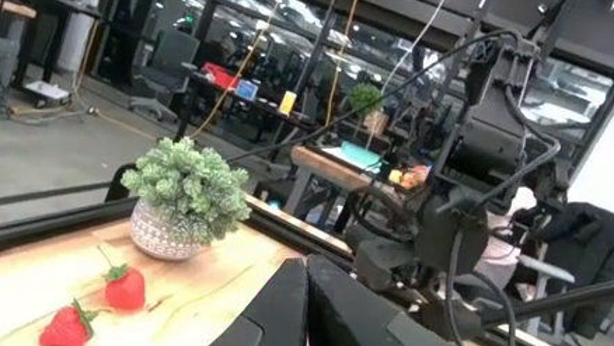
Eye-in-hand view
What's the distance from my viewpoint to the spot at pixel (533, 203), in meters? The depth of the spot at pixel (533, 203) is 2.076 m.
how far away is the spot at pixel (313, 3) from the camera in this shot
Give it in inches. In this image, the depth of the spot at pixel (313, 3) is roughly 182.3 in.
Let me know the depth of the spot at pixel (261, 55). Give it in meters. The depth of the spot at pixel (261, 55) is 4.712 m.
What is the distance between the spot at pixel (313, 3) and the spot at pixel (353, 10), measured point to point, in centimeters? The spot at pixel (313, 3) and the spot at pixel (353, 10) are 40.9 cm apart.
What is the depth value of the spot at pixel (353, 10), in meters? The depth of the spot at pixel (353, 10) is 4.586 m.
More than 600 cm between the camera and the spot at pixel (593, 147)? no
